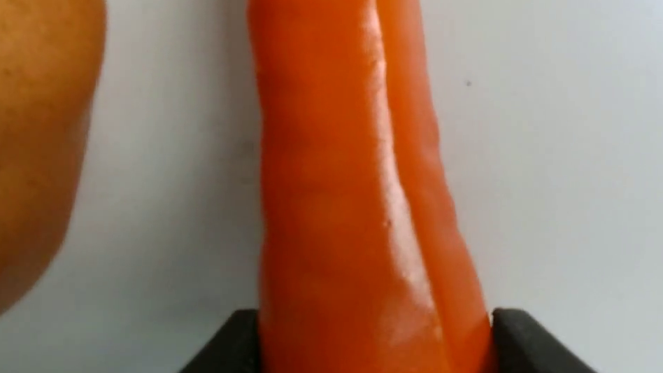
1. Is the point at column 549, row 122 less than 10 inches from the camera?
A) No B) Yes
B)
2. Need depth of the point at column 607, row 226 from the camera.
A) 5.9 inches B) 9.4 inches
A)
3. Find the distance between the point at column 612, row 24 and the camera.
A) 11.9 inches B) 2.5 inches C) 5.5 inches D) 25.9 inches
C)
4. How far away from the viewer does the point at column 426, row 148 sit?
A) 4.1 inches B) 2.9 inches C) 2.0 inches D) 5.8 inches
A)
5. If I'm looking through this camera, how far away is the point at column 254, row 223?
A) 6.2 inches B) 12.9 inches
A)
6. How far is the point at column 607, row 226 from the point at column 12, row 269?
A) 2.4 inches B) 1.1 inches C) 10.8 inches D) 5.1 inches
D)
